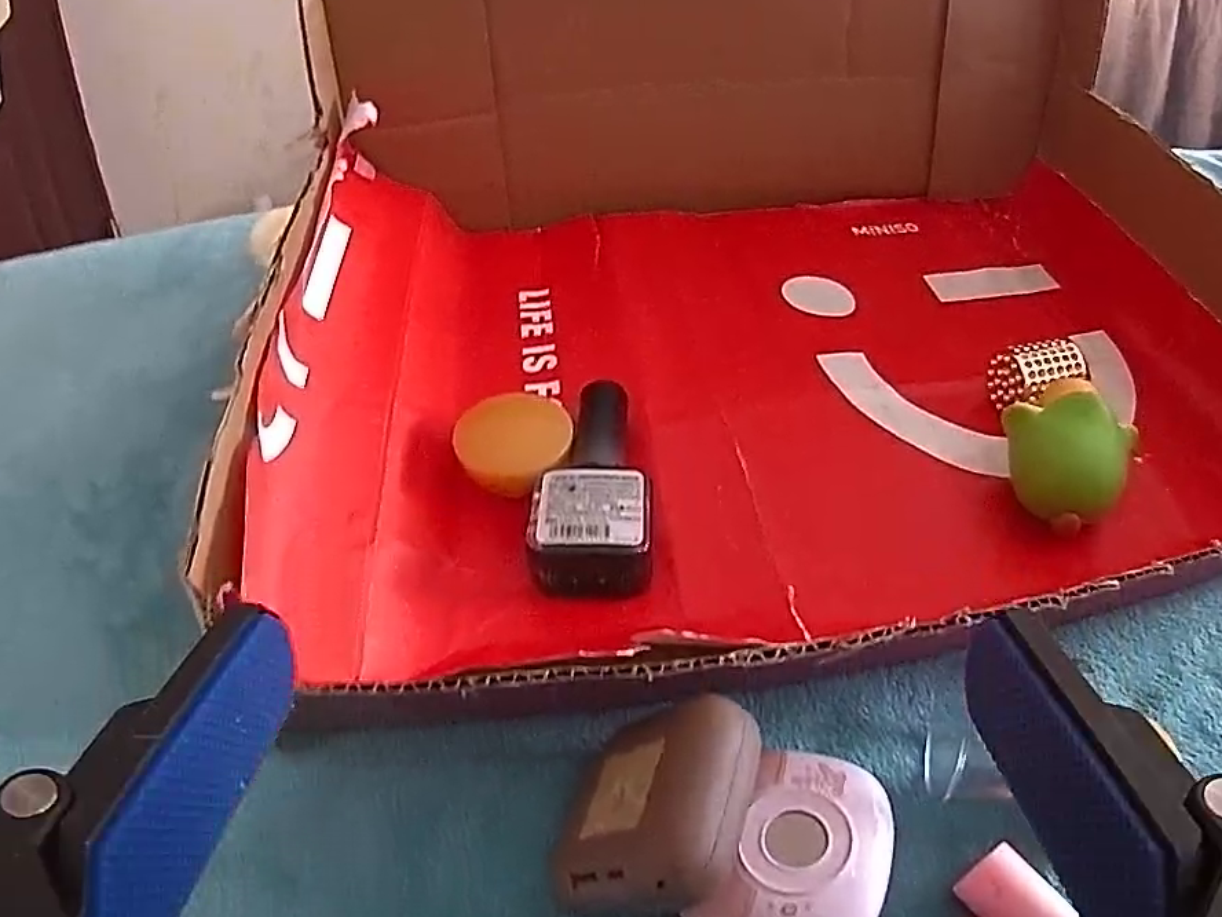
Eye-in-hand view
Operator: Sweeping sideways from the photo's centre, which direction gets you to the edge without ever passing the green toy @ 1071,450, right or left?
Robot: left
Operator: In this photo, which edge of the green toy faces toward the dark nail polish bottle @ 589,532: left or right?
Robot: left
